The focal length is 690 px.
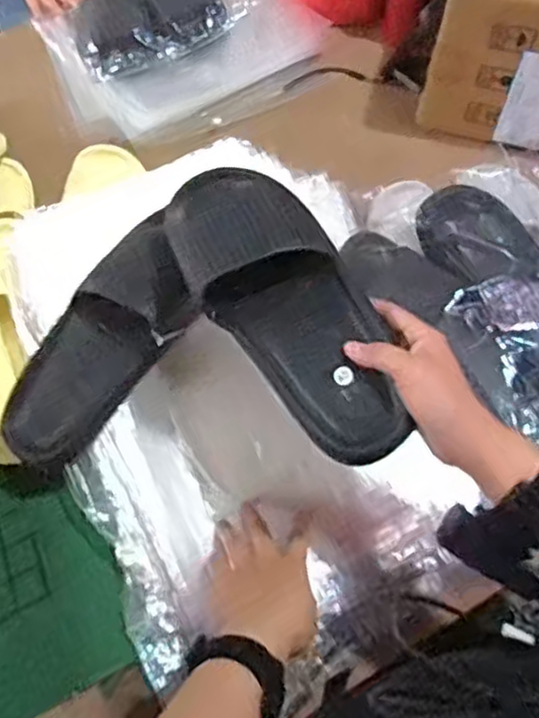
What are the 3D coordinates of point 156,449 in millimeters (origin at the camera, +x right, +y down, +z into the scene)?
(-106, 77, 695)

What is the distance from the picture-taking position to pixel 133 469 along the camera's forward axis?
2.264 feet

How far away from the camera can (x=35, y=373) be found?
2.203ft

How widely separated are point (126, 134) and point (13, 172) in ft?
0.481

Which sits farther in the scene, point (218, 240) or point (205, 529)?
point (205, 529)

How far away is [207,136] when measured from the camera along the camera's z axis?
869mm

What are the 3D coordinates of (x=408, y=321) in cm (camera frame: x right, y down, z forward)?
(10.5, -3.2, 52.5)

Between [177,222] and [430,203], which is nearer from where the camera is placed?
[177,222]

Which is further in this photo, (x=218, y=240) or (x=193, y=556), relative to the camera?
(x=193, y=556)

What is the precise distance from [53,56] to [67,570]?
67.6 centimetres

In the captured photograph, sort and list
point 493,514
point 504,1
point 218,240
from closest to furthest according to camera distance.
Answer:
point 493,514, point 218,240, point 504,1

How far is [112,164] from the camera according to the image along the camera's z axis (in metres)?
0.831

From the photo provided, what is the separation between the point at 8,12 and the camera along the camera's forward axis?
1.120 m

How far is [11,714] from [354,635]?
0.972ft

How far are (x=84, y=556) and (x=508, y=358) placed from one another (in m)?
0.443

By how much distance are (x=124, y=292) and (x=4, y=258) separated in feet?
0.551

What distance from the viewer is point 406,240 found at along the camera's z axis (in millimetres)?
722

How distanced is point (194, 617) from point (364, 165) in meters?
0.539

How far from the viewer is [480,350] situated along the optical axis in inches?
27.19

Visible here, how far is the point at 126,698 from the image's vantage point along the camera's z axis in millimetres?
669

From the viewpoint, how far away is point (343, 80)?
0.890 m

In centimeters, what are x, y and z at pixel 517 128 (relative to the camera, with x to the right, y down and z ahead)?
(30.6, -28.6, 81.0)

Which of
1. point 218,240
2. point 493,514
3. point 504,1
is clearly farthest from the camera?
point 504,1
